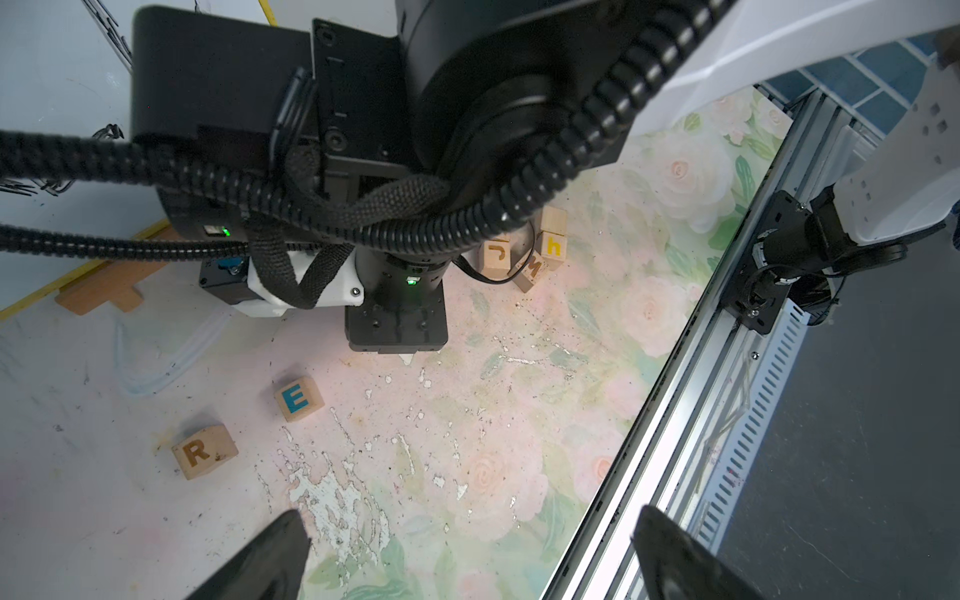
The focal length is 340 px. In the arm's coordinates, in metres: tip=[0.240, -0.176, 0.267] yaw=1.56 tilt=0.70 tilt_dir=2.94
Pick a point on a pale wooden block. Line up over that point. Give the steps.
Pale wooden block: at (551, 242)
Going straight down, the gripper lands at: (428, 431)
Error right in the image ≈ 0.128 m
Error up in the image ≈ 0.186 m
Image right, in the arm's axes = (cos(yaw), sin(yaw)) = (cos(1.56), sin(1.56)) = (0.011, 1.000)
Image up, in the arm's axes = (-sin(yaw), cos(yaw)) = (-1.000, 0.011)
Move = error right × image right + error up × image up = 0.128 × (0.011, 1.000) + 0.186 × (-1.000, 0.011) = (-0.185, 0.130) m
Target = tip + move = (0.240, -0.176) + (-0.185, 0.130) = (0.055, -0.046) m
Distance to move = √((-0.185)² + 0.130²) = 0.226 m
Lined up before the move (within 0.02 m)? 0.226 ≥ 0.02, so no
